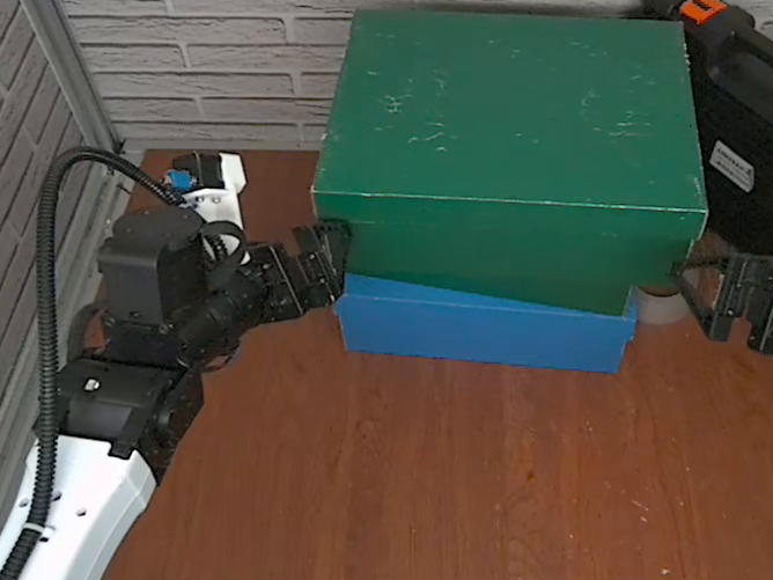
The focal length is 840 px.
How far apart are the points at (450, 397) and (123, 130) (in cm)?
66.1
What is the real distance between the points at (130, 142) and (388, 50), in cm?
61.3
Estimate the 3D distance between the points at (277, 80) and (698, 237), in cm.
68.0
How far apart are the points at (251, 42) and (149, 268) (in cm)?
67.8
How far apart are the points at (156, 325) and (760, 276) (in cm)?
41.5
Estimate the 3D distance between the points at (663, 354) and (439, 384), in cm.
27.6
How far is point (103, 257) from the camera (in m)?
0.531
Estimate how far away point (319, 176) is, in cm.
71.9
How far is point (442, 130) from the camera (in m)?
0.759
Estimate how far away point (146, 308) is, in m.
0.538
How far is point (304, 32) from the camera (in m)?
1.123
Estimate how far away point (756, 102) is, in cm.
98.2
